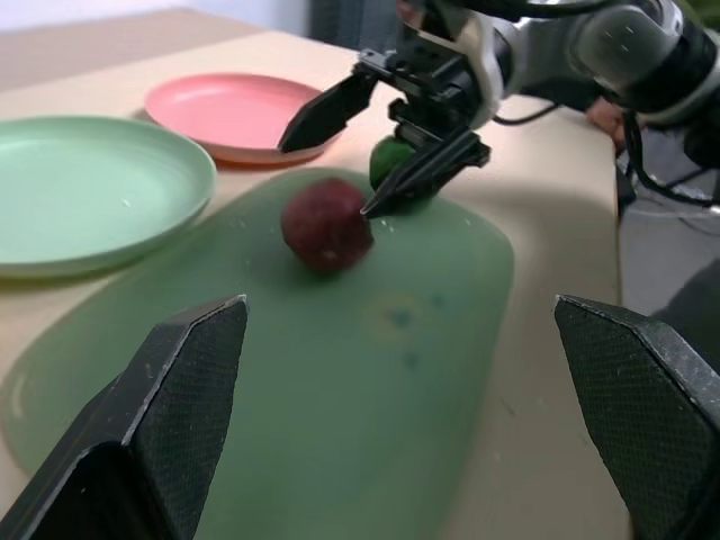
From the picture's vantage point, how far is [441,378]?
0.23 meters

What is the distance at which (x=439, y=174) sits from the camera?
9.67 inches

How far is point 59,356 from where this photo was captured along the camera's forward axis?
8.11 inches

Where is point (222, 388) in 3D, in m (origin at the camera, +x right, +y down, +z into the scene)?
(-0.026, 0.022, 0.083)

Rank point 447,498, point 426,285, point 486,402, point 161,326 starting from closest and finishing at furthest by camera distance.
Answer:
point 161,326, point 447,498, point 486,402, point 426,285

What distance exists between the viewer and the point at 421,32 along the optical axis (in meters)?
0.27

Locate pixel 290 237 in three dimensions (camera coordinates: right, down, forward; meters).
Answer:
(-0.039, -0.019, 0.252)

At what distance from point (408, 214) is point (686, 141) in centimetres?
21.3

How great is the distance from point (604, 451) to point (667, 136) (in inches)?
13.64

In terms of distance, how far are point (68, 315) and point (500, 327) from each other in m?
0.24

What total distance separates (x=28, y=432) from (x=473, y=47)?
11.26 inches

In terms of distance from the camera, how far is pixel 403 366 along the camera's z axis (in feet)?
0.76

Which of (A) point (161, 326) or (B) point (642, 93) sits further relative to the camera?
(B) point (642, 93)

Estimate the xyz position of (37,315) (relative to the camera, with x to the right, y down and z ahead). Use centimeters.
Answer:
(-16.6, 2.3, 22.6)

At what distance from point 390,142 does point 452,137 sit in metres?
0.08

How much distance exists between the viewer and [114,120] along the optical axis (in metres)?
0.36

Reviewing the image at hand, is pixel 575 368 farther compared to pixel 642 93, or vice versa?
pixel 642 93

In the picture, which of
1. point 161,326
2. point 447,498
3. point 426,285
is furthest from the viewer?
point 426,285

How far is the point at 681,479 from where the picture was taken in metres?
0.06

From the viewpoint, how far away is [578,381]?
9.1 cm

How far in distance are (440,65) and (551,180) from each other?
0.25 meters

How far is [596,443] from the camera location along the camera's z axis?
0.09 m

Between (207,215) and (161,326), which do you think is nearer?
(161,326)
